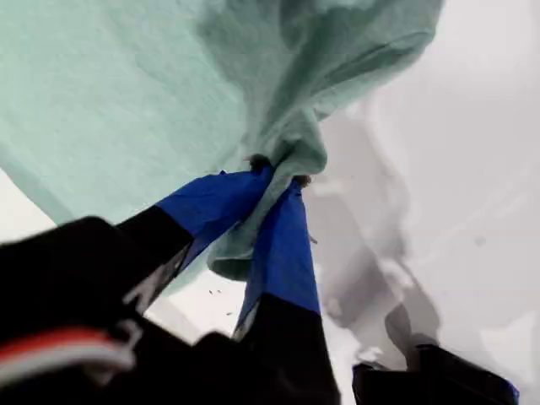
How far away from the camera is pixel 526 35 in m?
0.170

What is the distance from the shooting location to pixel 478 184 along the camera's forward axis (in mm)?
210

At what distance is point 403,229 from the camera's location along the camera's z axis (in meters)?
0.237

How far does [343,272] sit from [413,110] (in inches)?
4.50

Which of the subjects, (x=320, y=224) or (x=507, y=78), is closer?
(x=507, y=78)

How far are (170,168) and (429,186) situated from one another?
0.528ft

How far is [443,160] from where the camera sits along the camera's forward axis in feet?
0.685

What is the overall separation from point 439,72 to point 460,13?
0.082ft

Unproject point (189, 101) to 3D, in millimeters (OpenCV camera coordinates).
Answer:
(-45, -59, 241)

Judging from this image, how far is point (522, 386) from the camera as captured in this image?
0.914ft

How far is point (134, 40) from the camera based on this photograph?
0.228m

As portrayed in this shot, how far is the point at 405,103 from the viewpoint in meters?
0.199

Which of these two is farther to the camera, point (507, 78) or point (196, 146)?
point (196, 146)

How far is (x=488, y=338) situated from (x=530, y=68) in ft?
0.555

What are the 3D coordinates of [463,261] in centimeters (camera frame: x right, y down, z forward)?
(11.2, 3.4, 23.8)

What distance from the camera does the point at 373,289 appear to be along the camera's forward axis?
269 mm

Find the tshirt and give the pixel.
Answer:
(126, 94)
